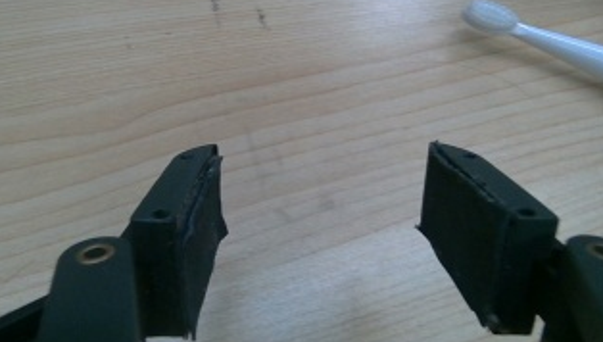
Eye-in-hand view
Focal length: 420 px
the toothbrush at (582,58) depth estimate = 18.3 centimeters.
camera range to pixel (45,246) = 13.4 centimeters.
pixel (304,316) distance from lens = 13.3 centimeters.
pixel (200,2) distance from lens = 19.9 centimeters.
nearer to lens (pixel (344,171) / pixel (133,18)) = Pixel (344,171).
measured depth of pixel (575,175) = 16.9 centimeters.
